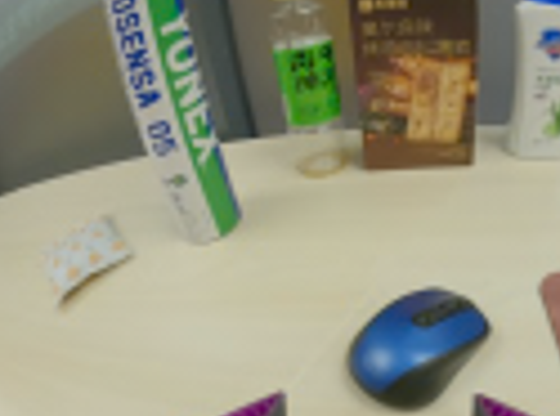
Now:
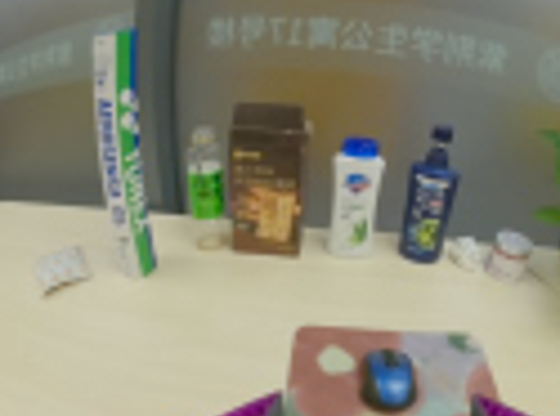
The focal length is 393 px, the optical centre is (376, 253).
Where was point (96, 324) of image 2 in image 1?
[151, 342]
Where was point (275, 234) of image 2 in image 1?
[438, 132]
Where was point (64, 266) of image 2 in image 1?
[88, 250]
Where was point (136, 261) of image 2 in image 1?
[205, 211]
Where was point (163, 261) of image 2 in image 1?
[249, 206]
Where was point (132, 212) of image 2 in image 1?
[186, 126]
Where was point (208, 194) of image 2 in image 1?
[315, 79]
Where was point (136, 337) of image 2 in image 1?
[234, 357]
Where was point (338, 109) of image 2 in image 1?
out of view
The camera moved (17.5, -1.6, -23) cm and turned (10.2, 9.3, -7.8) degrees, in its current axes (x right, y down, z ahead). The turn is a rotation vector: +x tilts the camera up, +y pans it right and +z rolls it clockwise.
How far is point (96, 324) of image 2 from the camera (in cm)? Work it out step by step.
Match in image 1: (151, 342)
Lens distortion: too large to triangulate
Depth ≈ 45.1 cm
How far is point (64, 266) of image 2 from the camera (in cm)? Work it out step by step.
Match in image 1: (88, 250)
Lens distortion: too large to triangulate
Depth ≈ 50.8 cm
